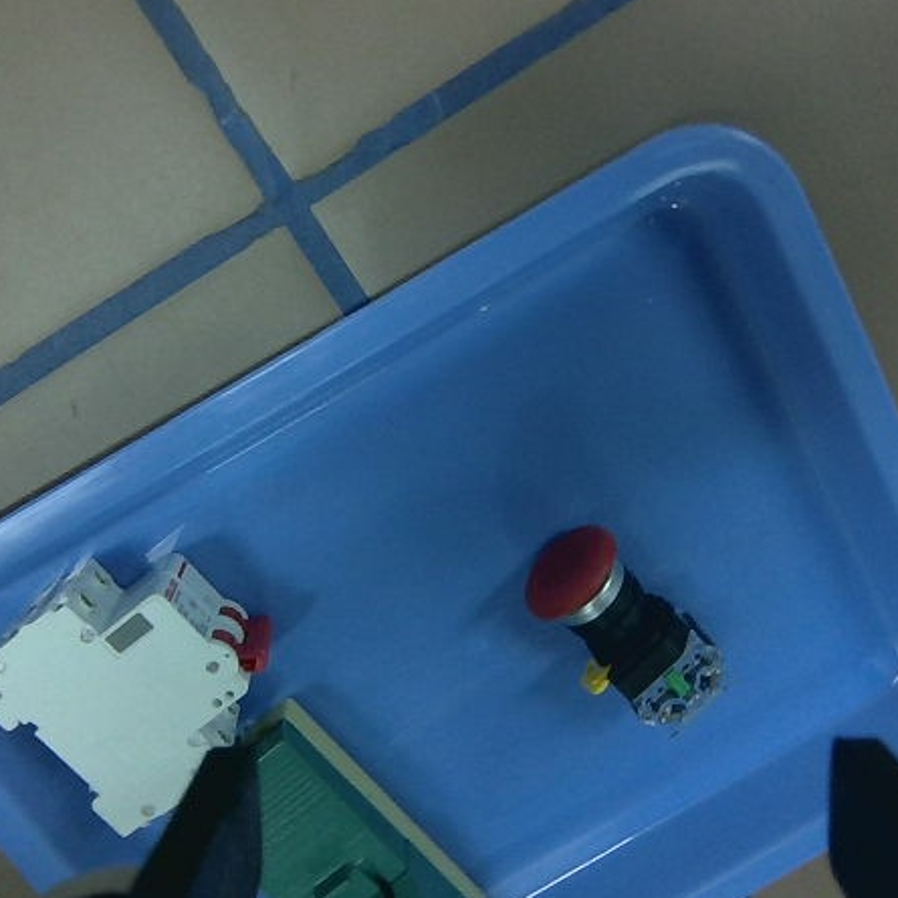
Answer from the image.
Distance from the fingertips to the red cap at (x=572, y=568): 5.5 inches.
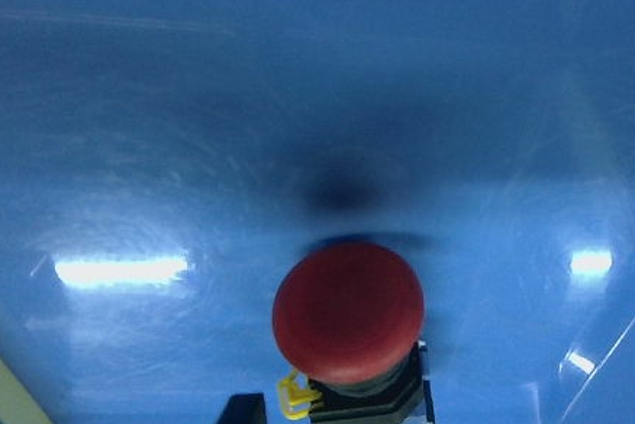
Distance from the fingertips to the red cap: 1.4 inches.
